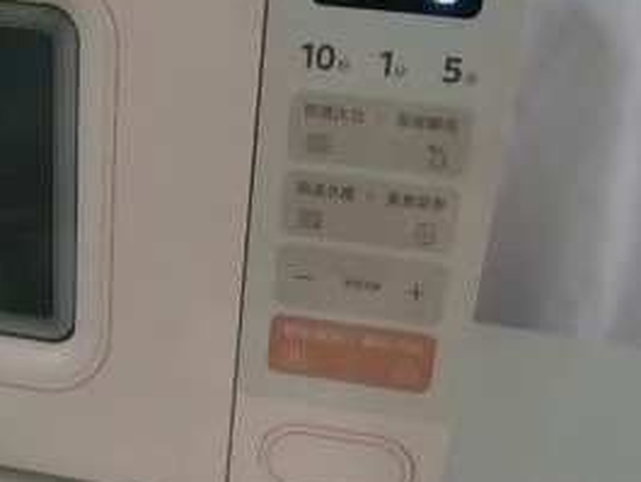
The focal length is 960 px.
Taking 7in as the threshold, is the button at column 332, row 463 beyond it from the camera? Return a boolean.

true

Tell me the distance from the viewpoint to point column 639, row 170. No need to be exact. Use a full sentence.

Point column 639, row 170 sits 25in from the camera.

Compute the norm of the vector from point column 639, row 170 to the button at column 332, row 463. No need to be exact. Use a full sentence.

In the real scene, point column 639, row 170 and the button at column 332, row 463 are separated by 14in, point to point.

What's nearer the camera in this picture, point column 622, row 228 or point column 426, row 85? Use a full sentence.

Comparing how far point column 622, row 228 and point column 426, row 85 are from the camera, the nearer is point column 426, row 85.

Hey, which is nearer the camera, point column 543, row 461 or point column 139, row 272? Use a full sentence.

Of point column 139, row 272 and point column 543, row 461, the one nearer the lens is point column 139, row 272.

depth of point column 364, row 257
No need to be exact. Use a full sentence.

The camera sees point column 364, row 257 at a depth of 13in.

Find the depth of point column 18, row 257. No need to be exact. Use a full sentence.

In camera coordinates, point column 18, row 257 has a depth of 14in.

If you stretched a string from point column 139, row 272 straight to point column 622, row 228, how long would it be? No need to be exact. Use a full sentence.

The straight-line distance between point column 139, row 272 and point column 622, row 228 is 16in.

